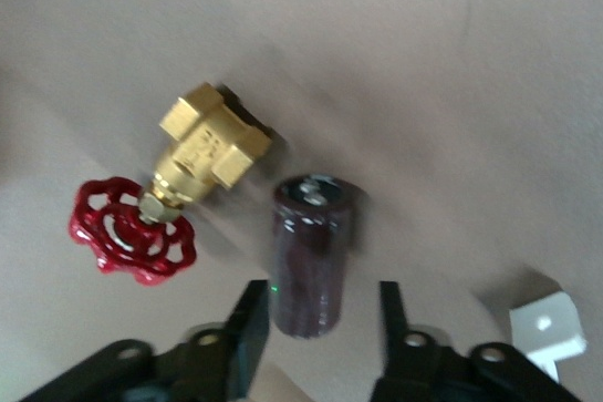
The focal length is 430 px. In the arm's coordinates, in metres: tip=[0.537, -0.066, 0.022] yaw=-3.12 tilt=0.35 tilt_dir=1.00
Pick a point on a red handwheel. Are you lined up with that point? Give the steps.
Red handwheel: pixel (147, 244)
Spot straight below the gripper: (323, 314)
Error right in the picture: about -0.069 m
Error up in the picture: about 0.026 m
Picture right, in the arm's axes = (cos(yaw), sin(yaw)) = (cos(-3.12), sin(-3.12)) = (-1.000, -0.022)
Picture up, in the arm's axes = (-sin(yaw), cos(yaw)) = (0.022, -1.000)
Move = error right * picture right + error up * picture up = -0.069 * (-1.000, -0.022) + 0.026 * (0.022, -1.000) = (0.070, -0.024) m
Target = tip + move = (0.537, -0.066) + (0.070, -0.024) = (0.607, -0.090) m
Length of the move = sqrt(0.070^2 + (-0.024)^2) = 0.074 m
Lined up (within 0.02 m)? 0.074 >= 0.02, so no
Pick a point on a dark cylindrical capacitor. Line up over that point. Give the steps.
Dark cylindrical capacitor: pixel (313, 254)
Spot straight below the gripper: (323, 314)
Error right in the picture: about -0.002 m
Error up in the picture: about 0.028 m
Picture right, in the arm's axes = (cos(yaw), sin(yaw)) = (cos(-3.12), sin(-3.12)) = (-1.000, -0.022)
Picture up, in the arm's axes = (-sin(yaw), cos(yaw)) = (0.022, -1.000)
Move = error right * picture right + error up * picture up = -0.002 * (-1.000, -0.022) + 0.028 * (0.022, -1.000) = (0.003, -0.028) m
Target = tip + move = (0.537, -0.066) + (0.003, -0.028) = (0.540, -0.094) m
Length of the move = sqrt(0.003^2 + (-0.028)^2) = 0.028 m
Lined up to begin with (within 0.02 m)? 0.028 >= 0.02, so no
